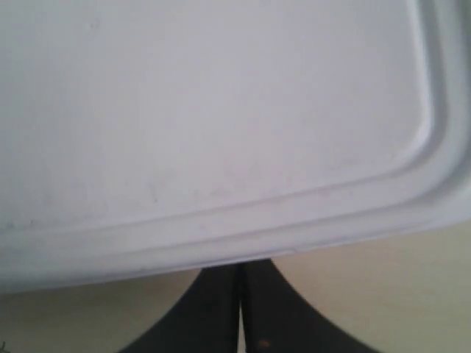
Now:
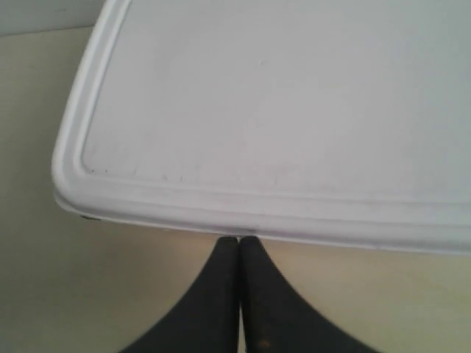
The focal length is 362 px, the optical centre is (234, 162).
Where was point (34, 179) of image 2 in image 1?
out of view
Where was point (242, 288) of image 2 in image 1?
on the gripper
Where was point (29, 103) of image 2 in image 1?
out of view
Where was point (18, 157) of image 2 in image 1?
out of view
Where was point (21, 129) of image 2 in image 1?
out of view
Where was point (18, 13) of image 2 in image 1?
out of view
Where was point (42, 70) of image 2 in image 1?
out of view
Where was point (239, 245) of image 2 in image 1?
on the gripper
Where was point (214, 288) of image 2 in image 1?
on the gripper
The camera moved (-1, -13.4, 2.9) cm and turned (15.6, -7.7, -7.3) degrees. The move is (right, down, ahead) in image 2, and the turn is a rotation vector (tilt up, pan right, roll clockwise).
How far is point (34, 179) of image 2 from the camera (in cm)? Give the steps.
Match in image 1: out of view, so can't triangulate
Depth ≈ 25.9 cm
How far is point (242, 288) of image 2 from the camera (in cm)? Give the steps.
Match in image 1: it moves with the camera, so can't triangulate
Depth ≈ 9.6 cm
